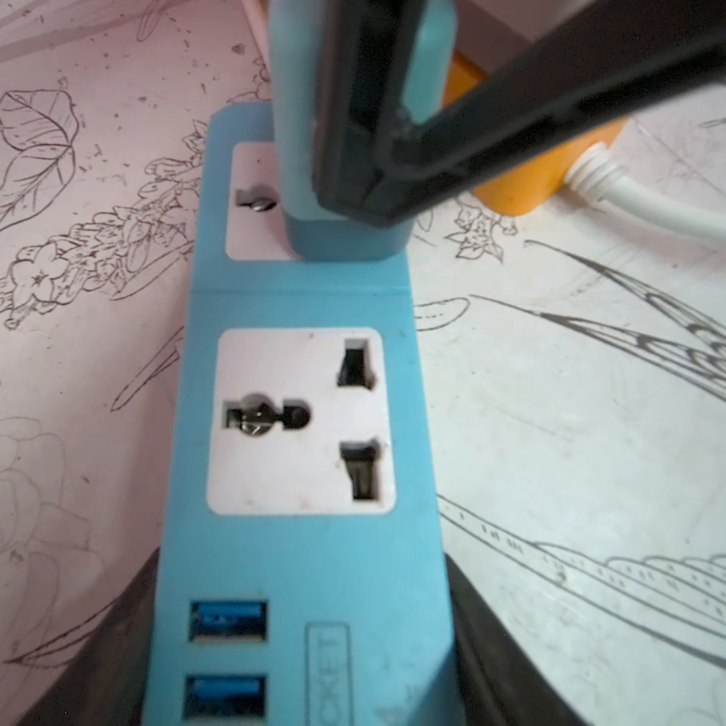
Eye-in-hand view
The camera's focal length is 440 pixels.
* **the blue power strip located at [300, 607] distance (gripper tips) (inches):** 1.1
